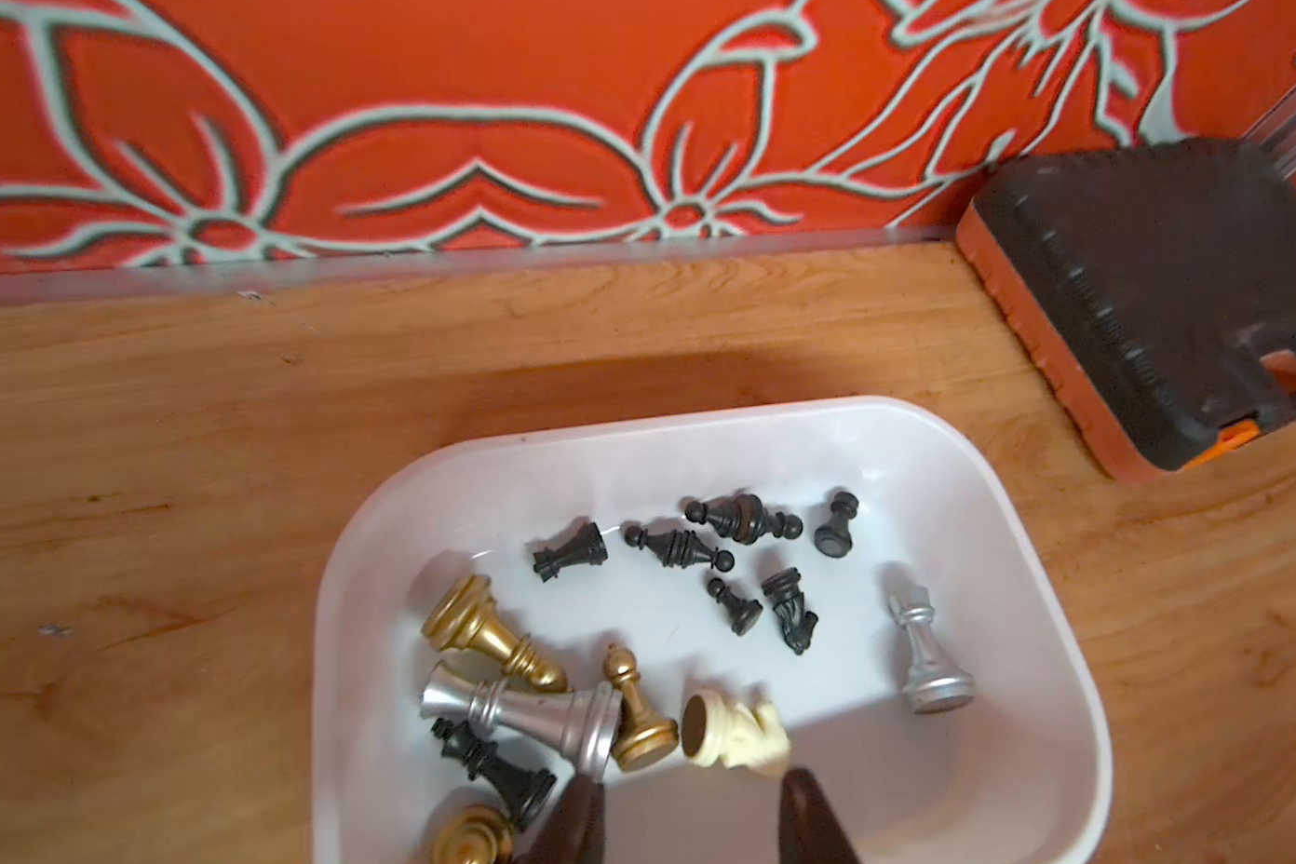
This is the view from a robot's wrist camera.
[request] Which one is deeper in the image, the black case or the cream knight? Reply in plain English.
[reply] Looks like the black case.
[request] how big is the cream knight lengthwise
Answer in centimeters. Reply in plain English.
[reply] Estimated 4.3 cm.
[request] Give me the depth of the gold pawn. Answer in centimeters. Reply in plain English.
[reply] The gold pawn sits about 22.4 cm away.
